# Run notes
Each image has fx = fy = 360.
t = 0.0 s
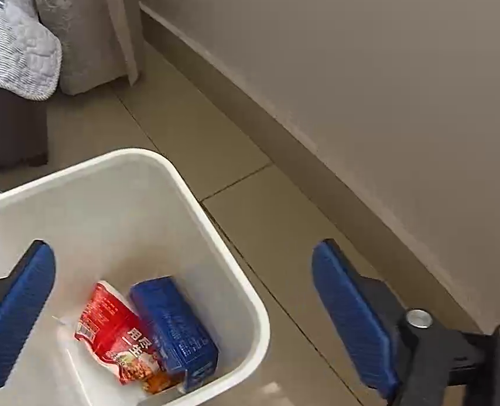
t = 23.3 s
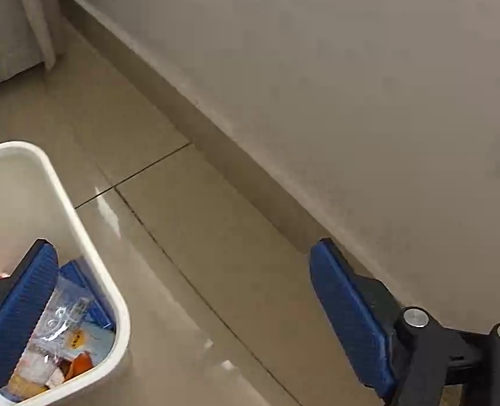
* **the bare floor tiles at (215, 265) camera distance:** 54.3 cm
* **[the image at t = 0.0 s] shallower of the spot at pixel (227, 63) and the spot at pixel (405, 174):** the spot at pixel (405, 174)
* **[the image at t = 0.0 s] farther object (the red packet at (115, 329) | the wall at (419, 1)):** the red packet
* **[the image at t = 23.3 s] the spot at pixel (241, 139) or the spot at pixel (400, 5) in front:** the spot at pixel (400, 5)
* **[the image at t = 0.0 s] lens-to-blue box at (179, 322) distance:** 40.2 cm
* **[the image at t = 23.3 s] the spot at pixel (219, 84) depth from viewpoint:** 52.5 cm
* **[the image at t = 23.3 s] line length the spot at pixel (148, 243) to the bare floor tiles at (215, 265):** 10.8 cm
